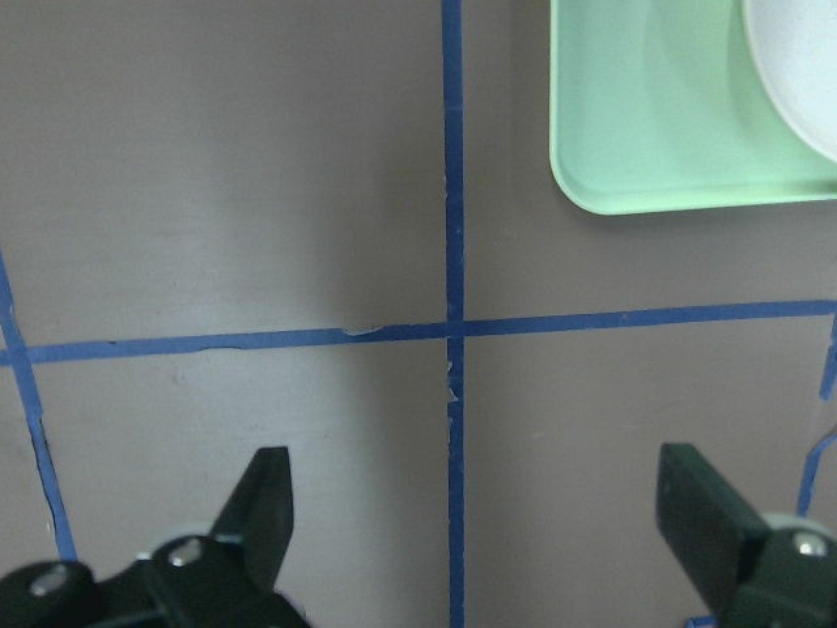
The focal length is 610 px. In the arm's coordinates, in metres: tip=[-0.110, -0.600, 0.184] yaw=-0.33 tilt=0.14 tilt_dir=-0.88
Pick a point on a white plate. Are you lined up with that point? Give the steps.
White plate: at (791, 33)
Going straight down, the gripper lands at: (416, 289)
Error right in the image ≈ 0.197 m
Error up in the image ≈ 0.129 m
Image right, in the arm's axes = (cos(yaw), sin(yaw)) = (cos(-0.33), sin(-0.33)) = (0.946, -0.324)
Image up, in the arm's axes = (-sin(yaw), cos(yaw)) = (0.324, 0.946)
Move = error right · image right + error up · image up = 0.197 · (0.946, -0.324) + 0.129 · (0.324, 0.946) = (0.228, 0.058) m
Goal = tip + move = (-0.110, -0.600) + (0.228, 0.058) = (0.118, -0.542) m
Distance to move = √(0.228² + 0.058²) = 0.235 m
Lined up (within 0.02 m)? 0.235 ≥ 0.02, so no
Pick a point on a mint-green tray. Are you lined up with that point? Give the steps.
Mint-green tray: at (667, 123)
Going straight down, the gripper lands at: (416, 289)
Error right in the image ≈ 0.136 m
Error up in the image ≈ 0.086 m
Image right, in the arm's axes = (cos(yaw), sin(yaw)) = (cos(-0.33), sin(-0.33)) = (0.946, -0.324)
Image up, in the arm's axes = (-sin(yaw), cos(yaw)) = (0.324, 0.946)
Move = error right · image right + error up · image up = 0.136 · (0.946, -0.324) + 0.086 · (0.324, 0.946) = (0.157, 0.037) m
Goal = tip + move = (-0.110, -0.600) + (0.157, 0.037) = (0.047, -0.563) m
Distance to move = √(0.157² + 0.037²) = 0.161 m
Lined up (within 0.02 m)? 0.161 ≥ 0.02, so no
